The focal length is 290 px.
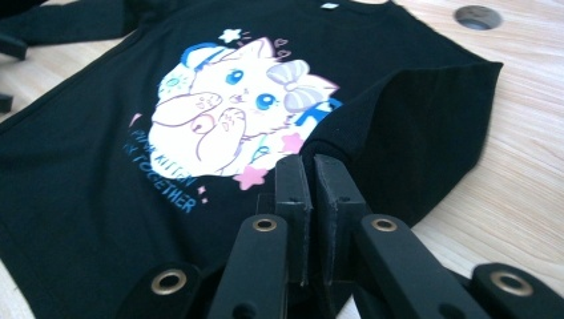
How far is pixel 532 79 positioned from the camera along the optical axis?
0.272 m

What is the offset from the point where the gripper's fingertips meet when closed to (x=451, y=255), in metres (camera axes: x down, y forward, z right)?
(0.059, 0.081, 0.106)

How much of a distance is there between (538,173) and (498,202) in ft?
0.145

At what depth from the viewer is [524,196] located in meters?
0.211

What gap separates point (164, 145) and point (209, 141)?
1.65 inches

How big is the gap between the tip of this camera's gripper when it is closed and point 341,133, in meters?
0.033

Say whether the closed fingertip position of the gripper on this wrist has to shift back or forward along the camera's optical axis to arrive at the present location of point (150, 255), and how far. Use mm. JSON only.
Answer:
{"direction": "forward", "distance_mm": 92}

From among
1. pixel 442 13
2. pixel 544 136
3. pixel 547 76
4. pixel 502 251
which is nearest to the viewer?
pixel 502 251

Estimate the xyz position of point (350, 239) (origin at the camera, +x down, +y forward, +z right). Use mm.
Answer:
(22, 78, 19)

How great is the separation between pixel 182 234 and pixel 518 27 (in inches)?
15.75

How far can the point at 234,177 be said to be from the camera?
237 millimetres

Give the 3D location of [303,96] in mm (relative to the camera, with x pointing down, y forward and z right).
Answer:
(-61, 280, 22)

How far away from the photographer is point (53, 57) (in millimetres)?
360

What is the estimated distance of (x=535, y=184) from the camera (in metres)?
0.216

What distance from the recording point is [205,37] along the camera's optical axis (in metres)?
0.351

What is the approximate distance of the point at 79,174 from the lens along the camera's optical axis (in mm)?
253

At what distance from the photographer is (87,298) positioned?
0.193m

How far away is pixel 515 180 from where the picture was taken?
21.9 cm

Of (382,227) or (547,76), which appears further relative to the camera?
(547,76)

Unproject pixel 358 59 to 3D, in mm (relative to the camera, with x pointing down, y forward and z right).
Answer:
(-105, 304, 81)

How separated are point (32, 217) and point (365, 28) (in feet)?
1.217

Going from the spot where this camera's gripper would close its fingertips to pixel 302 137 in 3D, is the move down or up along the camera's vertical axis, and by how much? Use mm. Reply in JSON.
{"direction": "up", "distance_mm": 25}

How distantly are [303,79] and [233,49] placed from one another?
0.097 metres

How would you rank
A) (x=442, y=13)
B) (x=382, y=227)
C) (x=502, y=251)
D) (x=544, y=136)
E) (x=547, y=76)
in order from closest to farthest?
(x=382, y=227)
(x=502, y=251)
(x=544, y=136)
(x=547, y=76)
(x=442, y=13)

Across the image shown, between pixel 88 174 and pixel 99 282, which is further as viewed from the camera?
pixel 88 174

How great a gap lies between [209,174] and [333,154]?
0.145 m

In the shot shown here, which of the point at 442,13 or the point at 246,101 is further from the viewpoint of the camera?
the point at 442,13
